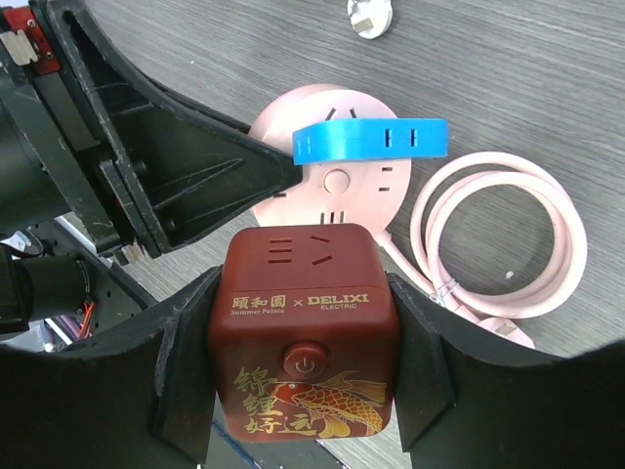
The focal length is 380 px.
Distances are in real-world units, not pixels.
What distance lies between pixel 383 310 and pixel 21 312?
0.357 m

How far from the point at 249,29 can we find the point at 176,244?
0.745 ft

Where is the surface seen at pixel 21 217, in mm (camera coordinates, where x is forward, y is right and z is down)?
(150, -116, -7)

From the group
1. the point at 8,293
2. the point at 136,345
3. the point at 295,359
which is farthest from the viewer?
the point at 8,293

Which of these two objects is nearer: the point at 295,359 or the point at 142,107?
the point at 295,359

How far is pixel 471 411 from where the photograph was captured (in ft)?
0.225

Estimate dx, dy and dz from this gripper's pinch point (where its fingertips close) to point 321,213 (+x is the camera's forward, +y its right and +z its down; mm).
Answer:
(73, 7, -30)

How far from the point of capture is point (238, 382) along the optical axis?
0.109 m

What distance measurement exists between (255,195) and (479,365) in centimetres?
14.8

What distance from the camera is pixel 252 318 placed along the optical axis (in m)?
0.105

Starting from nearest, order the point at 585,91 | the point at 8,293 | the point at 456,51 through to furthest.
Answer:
the point at 585,91, the point at 456,51, the point at 8,293

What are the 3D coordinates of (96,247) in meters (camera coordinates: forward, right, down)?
(0.153, -0.088, 0.006)

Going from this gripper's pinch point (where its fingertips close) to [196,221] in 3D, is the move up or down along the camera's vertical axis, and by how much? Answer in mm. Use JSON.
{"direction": "up", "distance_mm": 24}

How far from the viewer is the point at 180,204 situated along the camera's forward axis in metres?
0.176

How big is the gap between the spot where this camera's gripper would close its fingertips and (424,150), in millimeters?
75

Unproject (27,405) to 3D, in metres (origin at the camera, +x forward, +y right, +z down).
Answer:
(0.049, -0.037, 0.022)

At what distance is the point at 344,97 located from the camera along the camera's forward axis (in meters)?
0.198

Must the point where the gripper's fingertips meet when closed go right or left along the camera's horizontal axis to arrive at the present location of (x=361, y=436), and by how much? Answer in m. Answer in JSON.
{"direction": "right", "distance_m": 0.018}

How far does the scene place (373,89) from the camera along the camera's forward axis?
0.274 metres

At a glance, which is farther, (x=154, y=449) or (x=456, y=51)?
(x=456, y=51)

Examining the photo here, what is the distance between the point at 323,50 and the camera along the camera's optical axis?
289mm

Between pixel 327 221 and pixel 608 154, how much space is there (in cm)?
16.5

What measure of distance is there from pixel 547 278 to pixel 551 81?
0.118m

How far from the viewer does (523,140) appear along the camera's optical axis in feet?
0.770

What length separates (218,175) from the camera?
179 millimetres

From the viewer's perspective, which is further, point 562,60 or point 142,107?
point 562,60

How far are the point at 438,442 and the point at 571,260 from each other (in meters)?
0.156
